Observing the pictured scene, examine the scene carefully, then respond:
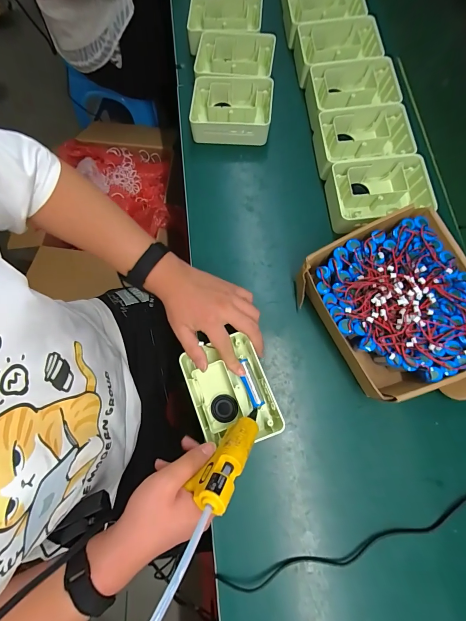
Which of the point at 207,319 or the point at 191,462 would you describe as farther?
the point at 207,319

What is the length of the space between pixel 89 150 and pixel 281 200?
0.806m

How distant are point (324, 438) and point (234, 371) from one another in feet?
0.515

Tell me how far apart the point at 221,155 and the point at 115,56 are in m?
0.583

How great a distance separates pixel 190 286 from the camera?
0.429 meters

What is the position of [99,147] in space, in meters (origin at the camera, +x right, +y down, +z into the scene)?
(-0.461, -0.562, 0.992)

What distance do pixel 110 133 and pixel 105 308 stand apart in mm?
817

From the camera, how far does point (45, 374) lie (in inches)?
11.28

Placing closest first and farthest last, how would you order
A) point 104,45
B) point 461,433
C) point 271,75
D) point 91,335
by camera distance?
point 91,335, point 461,433, point 271,75, point 104,45

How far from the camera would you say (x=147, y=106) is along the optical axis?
106.8cm

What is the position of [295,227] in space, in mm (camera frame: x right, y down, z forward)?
(103, -144, 532)

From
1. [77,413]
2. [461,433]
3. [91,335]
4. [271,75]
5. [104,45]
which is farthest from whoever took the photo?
[104,45]

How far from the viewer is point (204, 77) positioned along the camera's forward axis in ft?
1.788

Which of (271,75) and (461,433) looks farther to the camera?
(271,75)

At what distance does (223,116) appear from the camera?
55.6 cm

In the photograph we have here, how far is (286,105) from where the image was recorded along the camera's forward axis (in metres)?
0.575

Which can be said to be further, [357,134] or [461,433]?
[357,134]

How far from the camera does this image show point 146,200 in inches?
37.69

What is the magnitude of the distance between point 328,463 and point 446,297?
270 millimetres

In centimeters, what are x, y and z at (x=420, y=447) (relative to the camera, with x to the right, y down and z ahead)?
(24.9, 18.4, 44.9)

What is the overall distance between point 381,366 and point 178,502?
330mm

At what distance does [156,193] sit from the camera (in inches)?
38.50

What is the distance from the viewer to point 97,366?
1.284 feet
